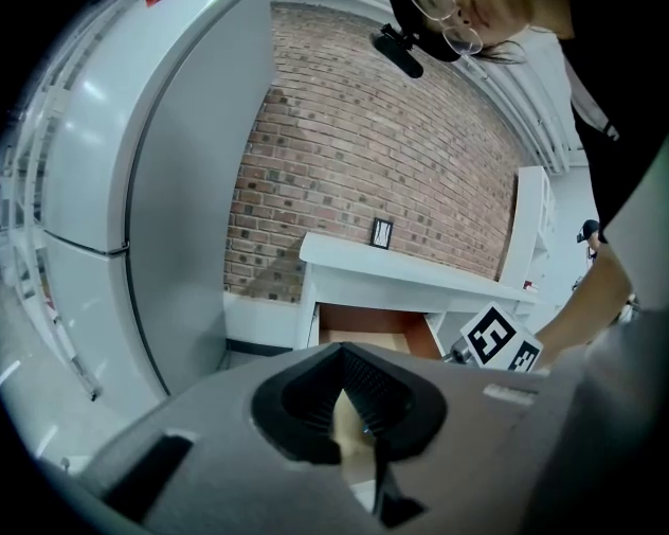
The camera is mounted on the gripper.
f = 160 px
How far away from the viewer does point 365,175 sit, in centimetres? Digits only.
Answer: 72.8
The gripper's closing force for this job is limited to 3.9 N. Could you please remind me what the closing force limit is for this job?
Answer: The closing force limit for this job is 3.9 N.
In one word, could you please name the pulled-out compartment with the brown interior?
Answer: Drawer
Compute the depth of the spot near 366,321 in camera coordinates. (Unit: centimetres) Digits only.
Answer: 37.9
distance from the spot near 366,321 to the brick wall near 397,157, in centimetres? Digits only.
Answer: 84.9
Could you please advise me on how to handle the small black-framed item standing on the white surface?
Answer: Please grip it gently by its frame and keep it upright so that it doesn't tip over.
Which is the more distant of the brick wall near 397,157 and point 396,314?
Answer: brick wall near 397,157
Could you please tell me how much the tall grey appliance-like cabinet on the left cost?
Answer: I'm sorry, but the photo doesn't show its price, so I can't tell.
